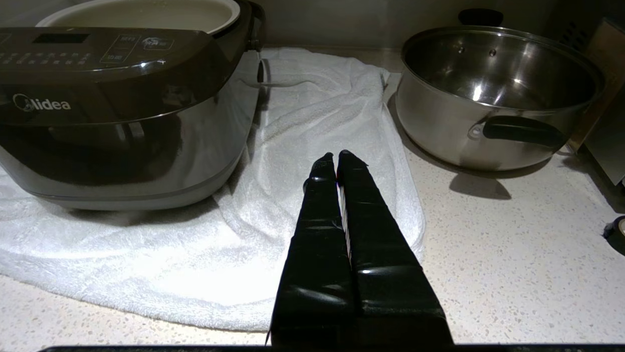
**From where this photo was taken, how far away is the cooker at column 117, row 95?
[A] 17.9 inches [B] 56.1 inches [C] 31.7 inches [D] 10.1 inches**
[D]

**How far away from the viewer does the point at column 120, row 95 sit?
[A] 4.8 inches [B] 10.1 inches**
[B]

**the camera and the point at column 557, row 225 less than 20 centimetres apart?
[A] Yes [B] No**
[B]

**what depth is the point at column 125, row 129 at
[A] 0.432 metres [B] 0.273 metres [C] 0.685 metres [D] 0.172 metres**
[B]

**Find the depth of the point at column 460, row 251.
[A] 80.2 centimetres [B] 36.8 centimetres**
[B]

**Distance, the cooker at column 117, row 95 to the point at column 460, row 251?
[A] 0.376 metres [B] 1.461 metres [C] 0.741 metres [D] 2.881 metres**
[A]

